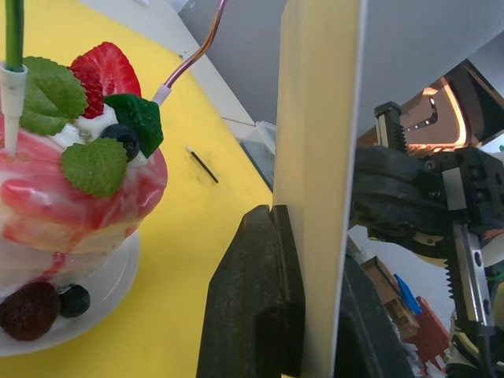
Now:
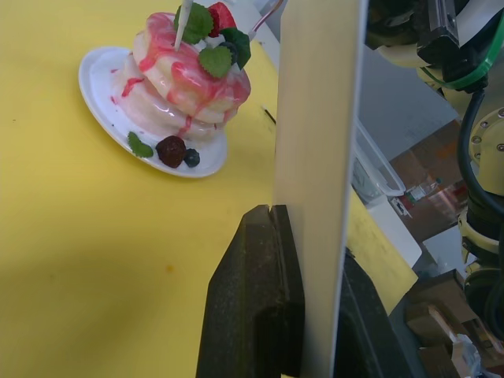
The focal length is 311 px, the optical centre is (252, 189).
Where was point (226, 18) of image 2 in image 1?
[119, 69]
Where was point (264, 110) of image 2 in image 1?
[191, 153]
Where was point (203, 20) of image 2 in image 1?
[66, 92]
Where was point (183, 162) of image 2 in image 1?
[58, 318]
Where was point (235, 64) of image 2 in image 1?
[138, 155]
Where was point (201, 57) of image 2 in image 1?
[66, 162]
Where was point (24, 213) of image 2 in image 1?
out of view
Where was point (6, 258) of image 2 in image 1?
out of view
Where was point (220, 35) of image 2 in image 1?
[107, 111]
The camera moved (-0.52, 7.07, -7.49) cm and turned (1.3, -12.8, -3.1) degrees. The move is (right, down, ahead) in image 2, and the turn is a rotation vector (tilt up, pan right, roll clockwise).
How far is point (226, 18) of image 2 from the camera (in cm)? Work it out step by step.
In image 1: (119, 69)
Lens distortion: small
Corrected for the turn = (119, 69) rotated by (-1.3, 12.8, 3.1) degrees = (202, 80)
Parallax in y = 80 - 18 = 62 px
Pixels from centre = 80 - 189 = -109 px
Depth = (focal length * move down - pixels from centre * move ahead) / parallax = (311 * 7.07 - (-109) * (-7.49)) / 62 = (2198.77 - 816.41) / 62 = 1382.36 / 62 = 22.3 cm
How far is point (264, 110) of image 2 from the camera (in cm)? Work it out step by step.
In image 1: (191, 153)
Lens distortion: small
Corrected for the turn = (191, 153) rotated by (-1.3, 12.8, 3.1) degrees = (263, 159)
Parallax in y = 159 - 110 = 49 px
Pixels from centre = 159 - 189 = -30 px
Depth = (focal length * move down - pixels from centre * move ahead) / parallax = (311 * 7.07 - (-30) * (-7.49)) / 49 = (2198.77 - 224.7) / 49 = 1974.07 / 49 = 40.3 cm
